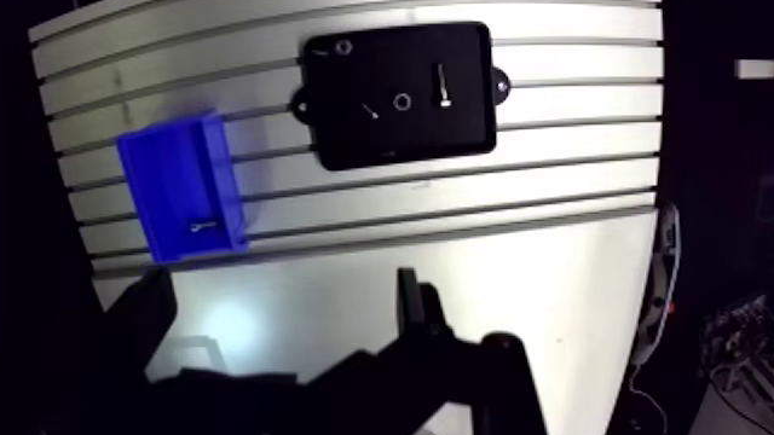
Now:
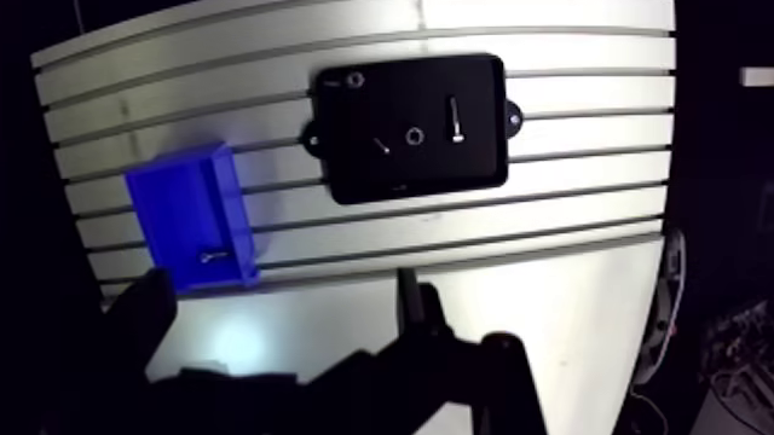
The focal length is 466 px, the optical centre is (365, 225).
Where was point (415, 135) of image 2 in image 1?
[403, 101]
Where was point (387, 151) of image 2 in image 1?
[376, 117]
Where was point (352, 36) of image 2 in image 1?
[342, 5]
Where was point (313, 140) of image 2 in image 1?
[302, 107]
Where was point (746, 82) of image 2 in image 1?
[742, 74]
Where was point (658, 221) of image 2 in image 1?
[651, 194]
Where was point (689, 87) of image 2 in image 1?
[684, 79]
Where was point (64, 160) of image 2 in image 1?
[58, 132]
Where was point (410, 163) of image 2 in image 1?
[399, 129]
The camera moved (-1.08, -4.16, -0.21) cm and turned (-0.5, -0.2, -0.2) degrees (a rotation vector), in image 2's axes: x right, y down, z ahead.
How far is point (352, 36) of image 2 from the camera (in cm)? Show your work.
Match in image 1: (342, 5)
Lens distortion: too large to triangulate
Estimated depth ≈ 45.5 cm
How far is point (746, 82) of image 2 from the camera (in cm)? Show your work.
Match in image 1: (742, 74)
Lens distortion: too large to triangulate
Estimated depth ≈ 135.1 cm
